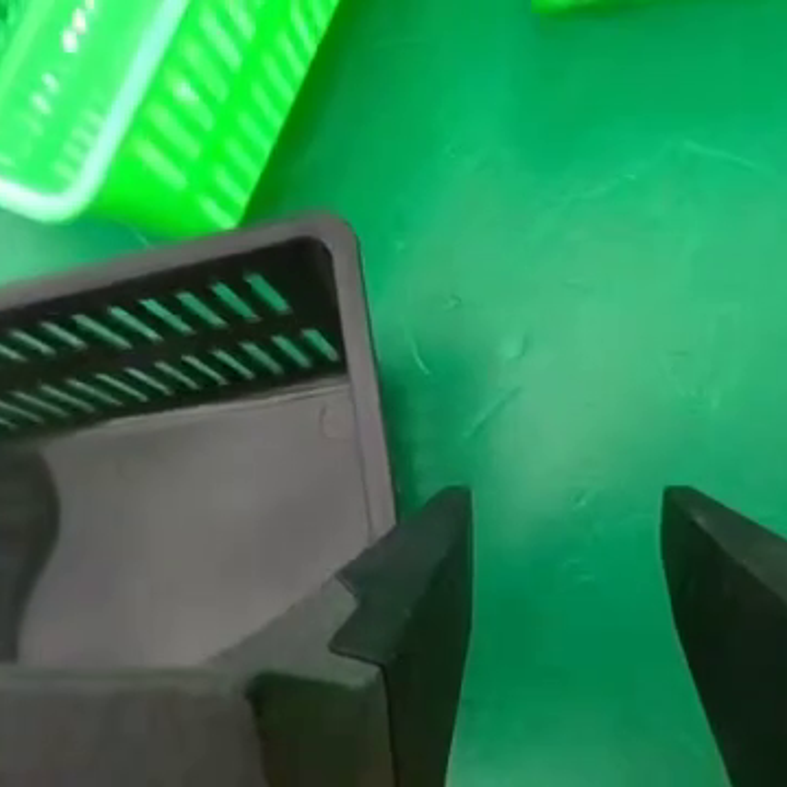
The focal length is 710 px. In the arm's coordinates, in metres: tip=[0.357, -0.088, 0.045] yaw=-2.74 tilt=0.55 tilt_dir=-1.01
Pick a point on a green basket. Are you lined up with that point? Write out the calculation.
Green basket: pixel (66, 106)
Spot straight below the gripper: (570, 529)
Error right in the image ≈ -0.133 m
Error up in the image ≈ 0.112 m
Image right, in the arm's axes = (cos(yaw), sin(yaw)) = (cos(-2.74), sin(-2.74)) = (-0.920, -0.391)
Image up, in the arm's axes = (-sin(yaw), cos(yaw)) = (0.391, -0.920)
Move = error right × image right + error up × image up = -0.133 × (-0.920, -0.391) + 0.112 × (0.391, -0.920) = (0.166, -0.051) m
Target = tip + move = (0.357, -0.088) + (0.166, -0.051) = (0.523, -0.139) m
Length of the move = √(0.166² + (-0.051)²) = 0.174 m
Lined up (within 0.02 m)? 0.174 ≥ 0.02, so no
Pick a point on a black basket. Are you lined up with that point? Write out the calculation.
Black basket: pixel (90, 416)
Spot straight below the gripper: (570, 529)
Error right in the image ≈ -0.113 m
Error up in the image ≈ 0.026 m
Image right, in the arm's axes = (cos(yaw), sin(yaw)) = (cos(-2.74), sin(-2.74)) = (-0.920, -0.391)
Image up, in the arm's axes = (-sin(yaw), cos(yaw)) = (0.391, -0.920)
Move = error right × image right + error up × image up = -0.113 × (-0.920, -0.391) + 0.026 × (0.391, -0.920) = (0.114, 0.020) m
Target = tip + move = (0.357, -0.088) + (0.114, 0.020) = (0.471, -0.068) m
Length of the move = √(0.114² + 0.020²) = 0.116 m
Lined up (within 0.02 m)? 0.116 ≥ 0.02, so no
